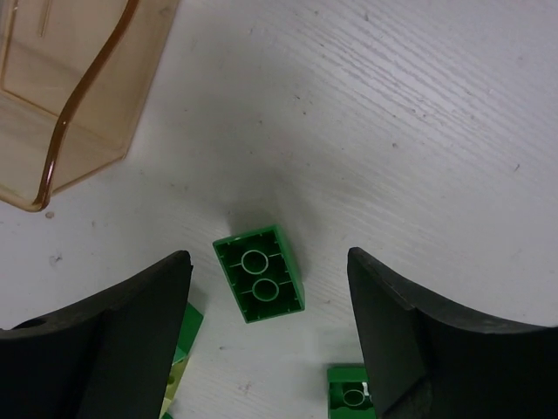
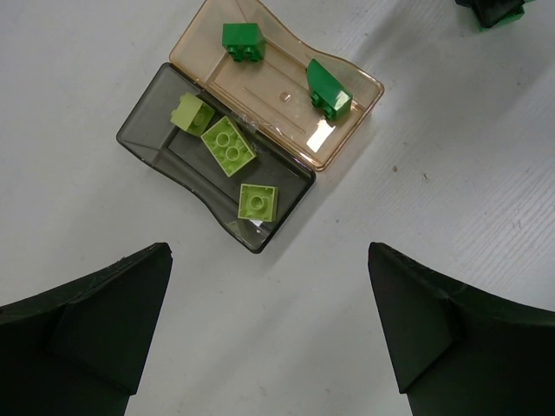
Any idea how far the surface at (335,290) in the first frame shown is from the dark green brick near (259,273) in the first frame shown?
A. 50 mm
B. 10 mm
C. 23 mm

A. 50 mm

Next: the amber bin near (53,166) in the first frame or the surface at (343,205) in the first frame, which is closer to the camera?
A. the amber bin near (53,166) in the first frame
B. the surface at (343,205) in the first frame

A. the amber bin near (53,166) in the first frame

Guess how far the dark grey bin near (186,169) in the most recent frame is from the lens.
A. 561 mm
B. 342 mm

B. 342 mm

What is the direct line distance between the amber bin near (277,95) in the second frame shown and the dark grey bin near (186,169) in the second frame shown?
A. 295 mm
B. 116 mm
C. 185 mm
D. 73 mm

B. 116 mm

